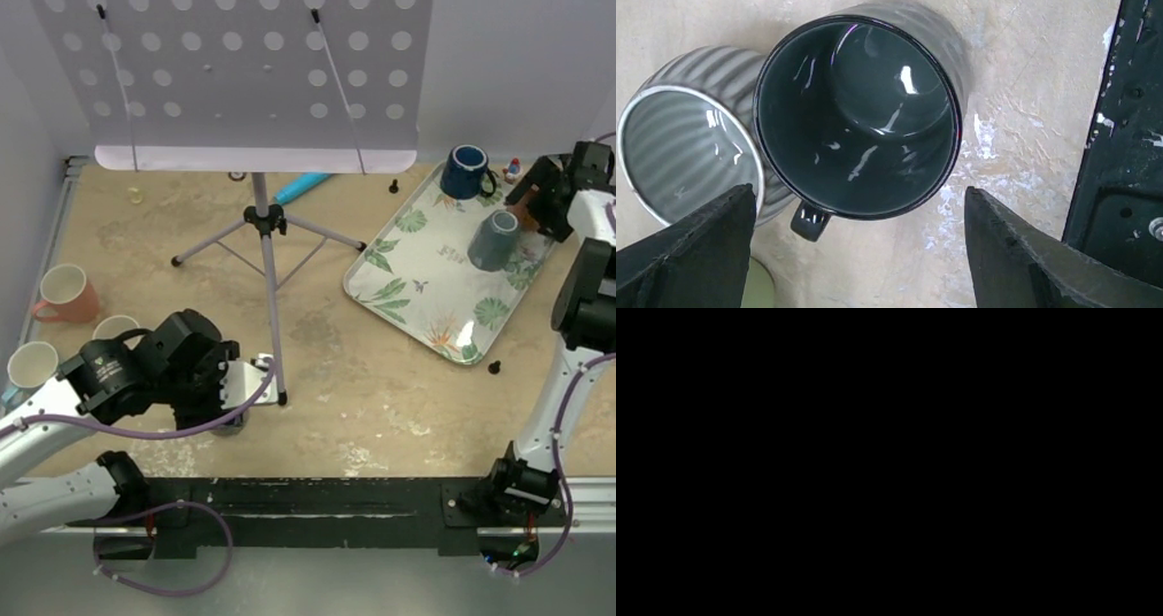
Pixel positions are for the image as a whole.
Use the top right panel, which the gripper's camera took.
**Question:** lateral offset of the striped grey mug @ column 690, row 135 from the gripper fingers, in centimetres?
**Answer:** left 11.1

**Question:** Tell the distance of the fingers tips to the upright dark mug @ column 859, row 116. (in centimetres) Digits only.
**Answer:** 14.3

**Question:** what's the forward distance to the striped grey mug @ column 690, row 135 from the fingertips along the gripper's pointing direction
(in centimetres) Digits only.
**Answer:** 11.0

